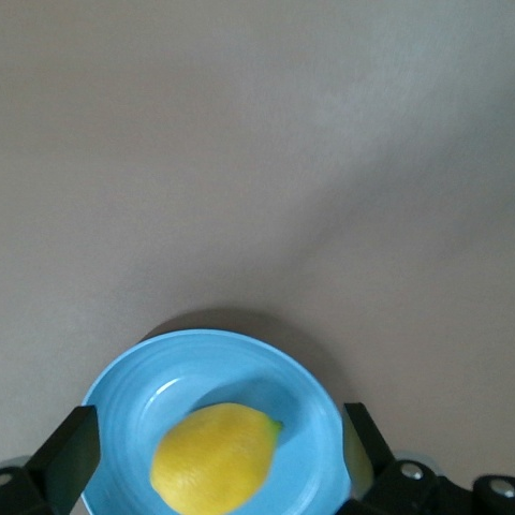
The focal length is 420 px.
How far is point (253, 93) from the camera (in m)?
0.271
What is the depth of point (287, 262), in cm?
28.6
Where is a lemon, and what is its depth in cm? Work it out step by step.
Position in the image: (211, 460)
Endpoints: (160, 443), (266, 476)
Size in the image = sqrt((266 - 160)^2 + (476 - 443)^2) = 111 px
True size: about 7.1 cm
Distance = focal length * true size / size in the image = 420 * 7.1 / 111 = 26.9 cm
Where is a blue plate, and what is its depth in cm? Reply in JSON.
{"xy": [174, 374], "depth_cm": 29.6}
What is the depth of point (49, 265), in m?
0.302
